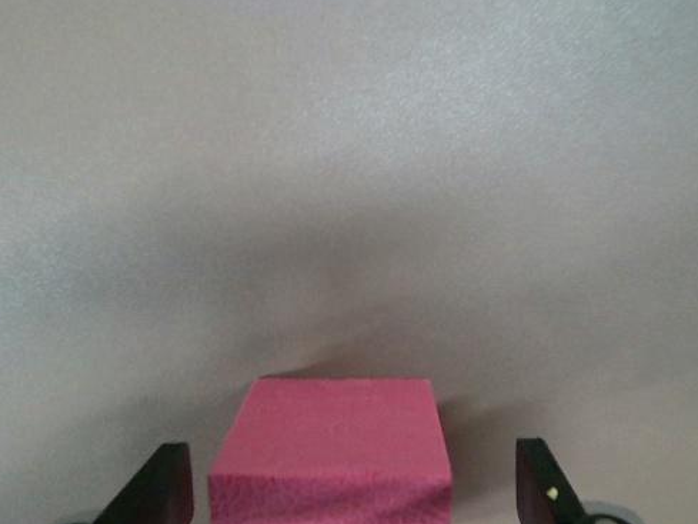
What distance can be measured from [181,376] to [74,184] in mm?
72

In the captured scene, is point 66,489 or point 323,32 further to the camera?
point 66,489

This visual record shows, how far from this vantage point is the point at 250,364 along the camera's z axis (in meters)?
0.19

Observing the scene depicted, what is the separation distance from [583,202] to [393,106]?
0.229 feet

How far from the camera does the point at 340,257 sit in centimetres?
18.4

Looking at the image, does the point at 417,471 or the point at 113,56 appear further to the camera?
the point at 113,56

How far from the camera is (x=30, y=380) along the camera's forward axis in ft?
0.65

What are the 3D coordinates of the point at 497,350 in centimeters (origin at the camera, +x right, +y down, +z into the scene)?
(5.1, 3.0, 18.7)

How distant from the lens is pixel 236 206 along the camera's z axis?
0.18m

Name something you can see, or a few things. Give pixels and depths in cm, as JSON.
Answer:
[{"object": "pebbled red cube", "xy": [333, 474], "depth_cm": 13.3}]

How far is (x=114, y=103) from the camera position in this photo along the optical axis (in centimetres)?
17.9

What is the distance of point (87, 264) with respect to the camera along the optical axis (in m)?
0.19

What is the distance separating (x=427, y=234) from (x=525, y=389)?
2.54 inches

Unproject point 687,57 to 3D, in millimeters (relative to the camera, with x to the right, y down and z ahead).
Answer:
(109, -66, 166)

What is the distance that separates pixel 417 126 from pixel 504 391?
9.5 centimetres

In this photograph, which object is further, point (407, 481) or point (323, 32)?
point (323, 32)

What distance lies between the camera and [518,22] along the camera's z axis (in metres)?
0.17

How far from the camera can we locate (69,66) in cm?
17.8
